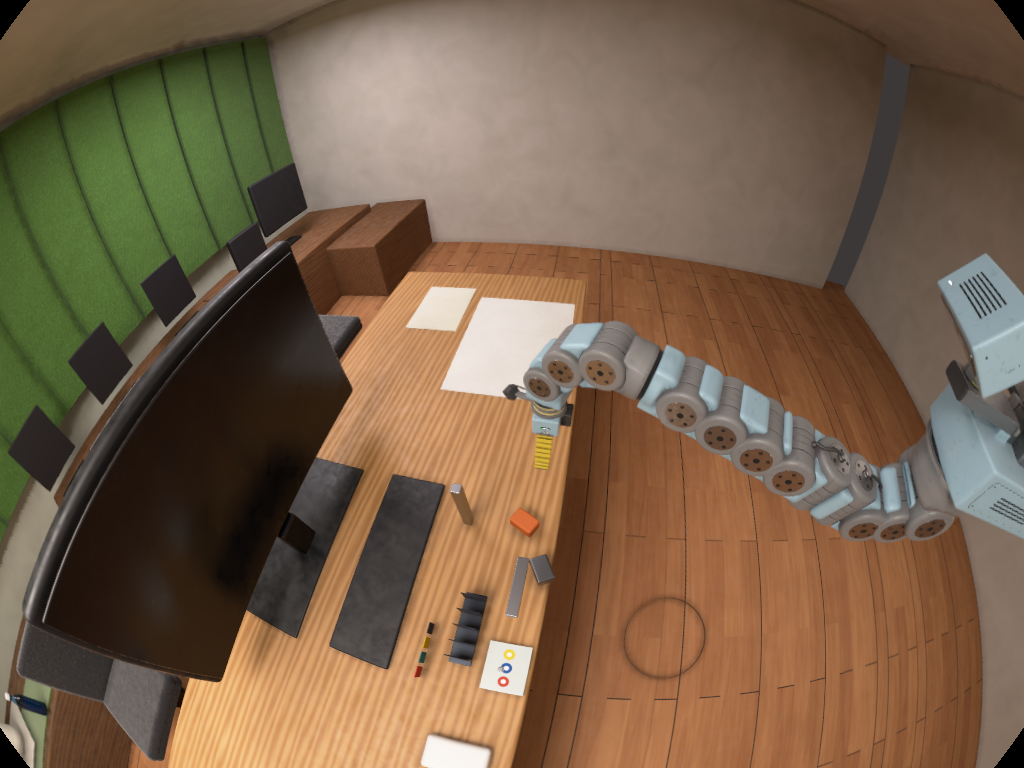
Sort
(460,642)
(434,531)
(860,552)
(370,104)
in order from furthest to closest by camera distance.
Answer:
(370,104)
(860,552)
(434,531)
(460,642)

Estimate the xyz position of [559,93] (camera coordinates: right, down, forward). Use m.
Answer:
(0.469, -2.870, 2.870)

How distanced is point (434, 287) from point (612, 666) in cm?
236.7

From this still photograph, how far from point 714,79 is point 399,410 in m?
3.995

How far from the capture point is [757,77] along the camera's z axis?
2.166 meters

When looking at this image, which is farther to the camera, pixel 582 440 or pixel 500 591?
pixel 582 440

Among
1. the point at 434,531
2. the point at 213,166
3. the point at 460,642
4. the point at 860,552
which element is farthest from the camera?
the point at 213,166

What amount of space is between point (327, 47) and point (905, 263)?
6928 mm

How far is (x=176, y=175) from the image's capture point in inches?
83.55

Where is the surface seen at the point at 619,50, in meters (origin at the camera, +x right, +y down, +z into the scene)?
(1.015, -3.149, 2.403)

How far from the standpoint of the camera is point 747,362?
272.7cm

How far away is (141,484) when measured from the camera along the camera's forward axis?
50.2cm

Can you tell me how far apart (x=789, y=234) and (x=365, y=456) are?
4.742m

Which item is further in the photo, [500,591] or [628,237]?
[628,237]

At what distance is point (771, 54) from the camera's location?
192.1 cm

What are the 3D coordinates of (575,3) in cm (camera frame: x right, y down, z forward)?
(58.9, -353.1, 211.1)

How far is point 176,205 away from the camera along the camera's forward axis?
2.247 meters

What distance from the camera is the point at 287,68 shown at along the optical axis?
2.756 metres

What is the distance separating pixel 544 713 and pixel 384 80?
5.362m

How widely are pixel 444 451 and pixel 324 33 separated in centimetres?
471.3

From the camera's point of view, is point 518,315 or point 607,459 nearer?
point 518,315

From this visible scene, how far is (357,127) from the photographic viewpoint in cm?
338.4

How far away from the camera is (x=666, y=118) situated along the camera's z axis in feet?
9.219
